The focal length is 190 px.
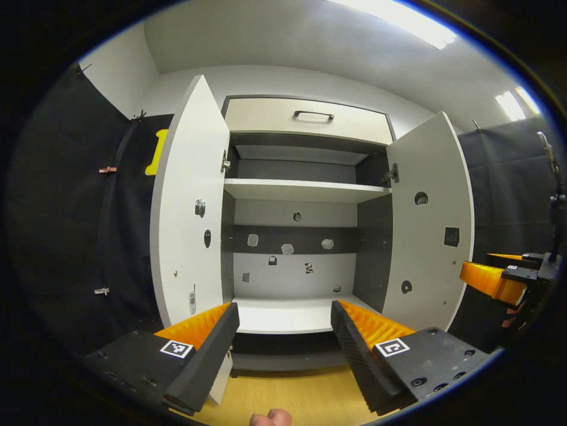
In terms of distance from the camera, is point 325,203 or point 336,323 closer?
point 336,323

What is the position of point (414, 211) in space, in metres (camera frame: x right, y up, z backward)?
(0.327, 0.006, -0.389)

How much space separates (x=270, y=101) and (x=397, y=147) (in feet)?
1.371

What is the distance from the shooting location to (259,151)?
2.116 ft

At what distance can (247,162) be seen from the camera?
2.391 feet

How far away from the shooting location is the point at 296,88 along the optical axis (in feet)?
3.528

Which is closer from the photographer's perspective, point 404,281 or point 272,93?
point 404,281

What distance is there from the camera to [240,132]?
0.497 meters

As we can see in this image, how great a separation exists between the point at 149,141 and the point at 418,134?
112.5 cm

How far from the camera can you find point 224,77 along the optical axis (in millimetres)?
1009

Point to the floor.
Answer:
[284, 396]

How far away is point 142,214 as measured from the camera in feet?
2.298

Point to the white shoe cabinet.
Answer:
(290, 189)

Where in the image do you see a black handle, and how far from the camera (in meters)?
(313, 114), 0.508 meters

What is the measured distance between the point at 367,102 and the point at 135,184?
1.646 meters

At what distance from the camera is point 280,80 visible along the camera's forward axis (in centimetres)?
106.2

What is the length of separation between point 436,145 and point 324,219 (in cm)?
53.9

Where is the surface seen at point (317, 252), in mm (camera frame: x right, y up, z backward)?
(139, -184, -746)

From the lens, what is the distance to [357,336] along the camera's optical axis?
0.082m

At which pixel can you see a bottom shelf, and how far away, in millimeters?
(284,313), 567 millimeters
